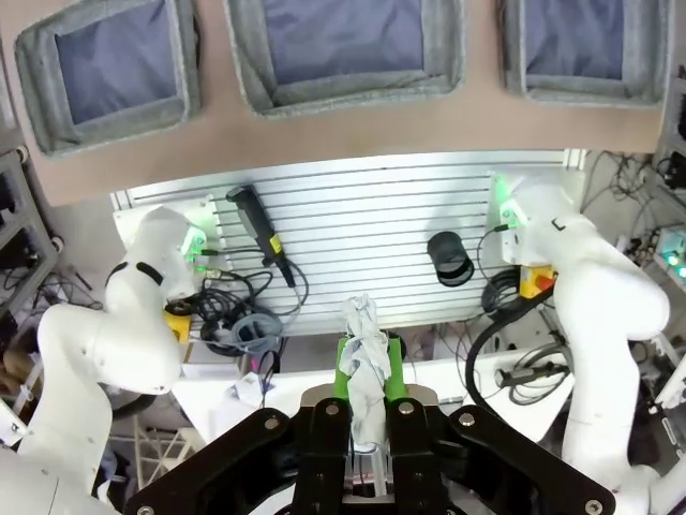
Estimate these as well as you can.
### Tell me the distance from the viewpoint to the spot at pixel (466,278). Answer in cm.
The depth is 80 cm.

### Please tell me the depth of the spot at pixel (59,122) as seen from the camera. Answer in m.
It's roughly 0.49 m from the lens.

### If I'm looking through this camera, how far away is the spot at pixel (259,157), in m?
Estimated at 0.58 m.

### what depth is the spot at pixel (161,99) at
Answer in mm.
About 504 mm from the camera.

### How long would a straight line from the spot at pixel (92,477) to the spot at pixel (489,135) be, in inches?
About 30 in, straight-line.

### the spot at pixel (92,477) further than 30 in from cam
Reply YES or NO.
NO

